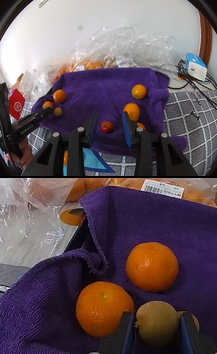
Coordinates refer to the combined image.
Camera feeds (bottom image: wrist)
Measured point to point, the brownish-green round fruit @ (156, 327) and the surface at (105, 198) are 16.2cm apart.
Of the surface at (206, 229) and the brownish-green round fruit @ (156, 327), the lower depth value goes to the brownish-green round fruit @ (156, 327).
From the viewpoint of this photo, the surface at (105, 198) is 22.4cm away.
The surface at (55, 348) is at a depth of 10.7cm.
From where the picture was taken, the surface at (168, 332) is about 10.8cm away.
